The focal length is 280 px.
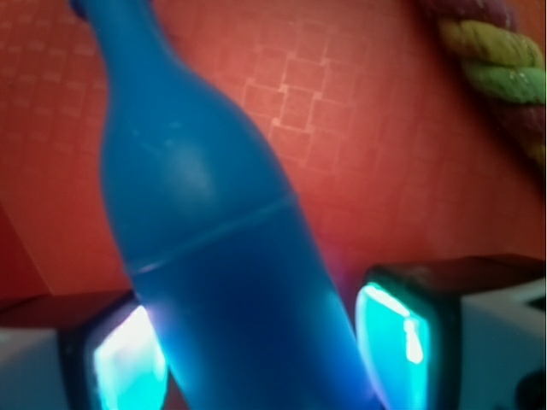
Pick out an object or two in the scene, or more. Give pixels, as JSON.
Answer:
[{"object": "blue bottle", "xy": [222, 257]}]

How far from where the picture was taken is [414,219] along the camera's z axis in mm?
68

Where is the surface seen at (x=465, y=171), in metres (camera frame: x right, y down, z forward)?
(0.051, -0.009, 0.067)

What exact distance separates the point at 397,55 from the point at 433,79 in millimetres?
11

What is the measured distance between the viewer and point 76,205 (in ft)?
0.237

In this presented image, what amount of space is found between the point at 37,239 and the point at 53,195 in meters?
0.013

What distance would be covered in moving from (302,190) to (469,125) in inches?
1.76

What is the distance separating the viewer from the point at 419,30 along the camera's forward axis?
0.066 m

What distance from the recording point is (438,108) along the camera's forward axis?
0.066 m

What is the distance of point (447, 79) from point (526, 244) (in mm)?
47

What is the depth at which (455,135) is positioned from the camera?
2.62 inches

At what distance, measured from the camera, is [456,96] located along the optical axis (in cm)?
6.6

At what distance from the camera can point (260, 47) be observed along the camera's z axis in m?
0.068

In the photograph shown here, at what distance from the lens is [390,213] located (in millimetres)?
69

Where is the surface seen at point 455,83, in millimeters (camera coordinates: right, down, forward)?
(49, -31, 66)
